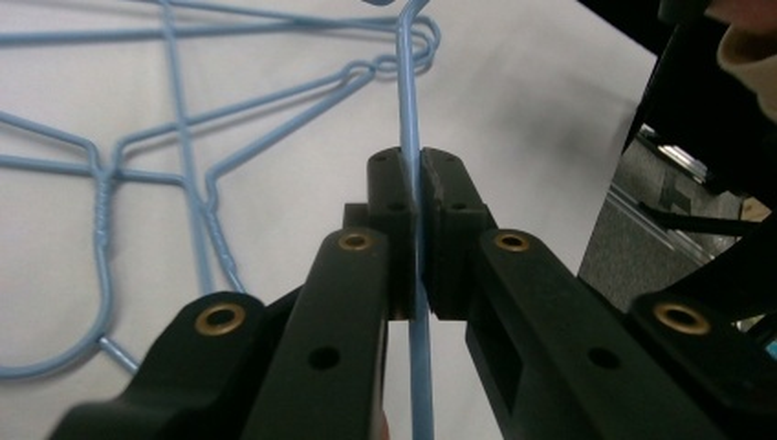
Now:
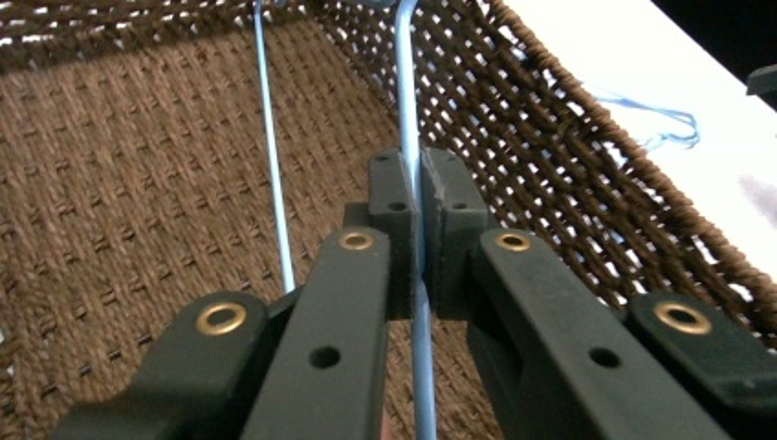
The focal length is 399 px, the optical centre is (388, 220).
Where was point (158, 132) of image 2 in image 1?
out of view
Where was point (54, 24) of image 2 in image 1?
out of view
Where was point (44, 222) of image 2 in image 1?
out of view
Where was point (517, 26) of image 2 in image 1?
out of view
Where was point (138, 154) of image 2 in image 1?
out of view
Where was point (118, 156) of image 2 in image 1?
out of view
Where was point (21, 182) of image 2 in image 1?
out of view
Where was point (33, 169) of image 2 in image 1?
out of view
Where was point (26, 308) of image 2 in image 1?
out of view
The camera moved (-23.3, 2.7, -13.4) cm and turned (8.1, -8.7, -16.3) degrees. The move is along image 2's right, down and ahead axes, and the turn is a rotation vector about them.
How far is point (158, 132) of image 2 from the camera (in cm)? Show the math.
Match in image 1: out of view, so can't triangulate
Depth by eye ≈ 23.1 cm
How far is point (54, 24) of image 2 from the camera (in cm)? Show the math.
Match in image 1: out of view, so can't triangulate
Depth by eye ≈ 23.0 cm
